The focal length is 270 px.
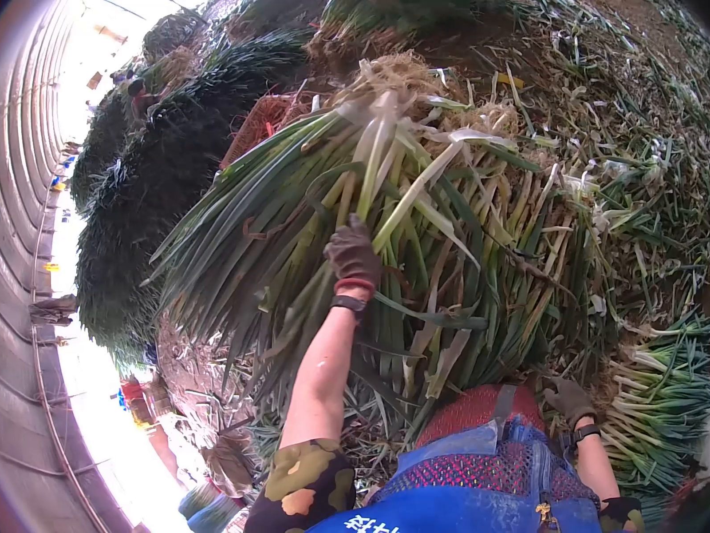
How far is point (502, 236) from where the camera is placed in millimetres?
654

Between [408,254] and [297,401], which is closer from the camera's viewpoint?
[297,401]

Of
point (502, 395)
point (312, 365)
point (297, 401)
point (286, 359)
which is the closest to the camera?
point (297, 401)

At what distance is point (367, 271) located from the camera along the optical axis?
19.65 inches

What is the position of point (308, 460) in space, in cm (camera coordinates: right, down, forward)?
(-4.6, 18.1, 20.8)

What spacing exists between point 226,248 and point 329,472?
55.5 centimetres

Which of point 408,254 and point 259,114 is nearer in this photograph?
point 408,254

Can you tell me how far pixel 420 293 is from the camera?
625 millimetres

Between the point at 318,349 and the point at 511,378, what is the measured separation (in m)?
0.699

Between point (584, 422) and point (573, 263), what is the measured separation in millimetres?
537

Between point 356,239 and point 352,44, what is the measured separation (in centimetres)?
158.1

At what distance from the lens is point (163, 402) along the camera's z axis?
196.2 centimetres

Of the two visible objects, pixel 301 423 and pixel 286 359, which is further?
pixel 286 359

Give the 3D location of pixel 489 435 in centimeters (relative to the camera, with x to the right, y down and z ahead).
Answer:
(15.6, 19.8, 24.9)

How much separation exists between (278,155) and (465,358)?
66.3 cm

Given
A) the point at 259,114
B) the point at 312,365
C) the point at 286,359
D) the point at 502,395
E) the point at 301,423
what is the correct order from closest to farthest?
the point at 301,423 < the point at 312,365 < the point at 502,395 < the point at 286,359 < the point at 259,114

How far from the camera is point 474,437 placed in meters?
0.259

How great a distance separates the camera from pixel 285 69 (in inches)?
63.66

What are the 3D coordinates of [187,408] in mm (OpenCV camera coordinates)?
(-1546, 1270, 1903)

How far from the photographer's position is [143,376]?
231.8 centimetres

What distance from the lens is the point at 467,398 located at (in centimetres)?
58.2

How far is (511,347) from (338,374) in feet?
1.735

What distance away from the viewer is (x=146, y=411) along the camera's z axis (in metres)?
1.697
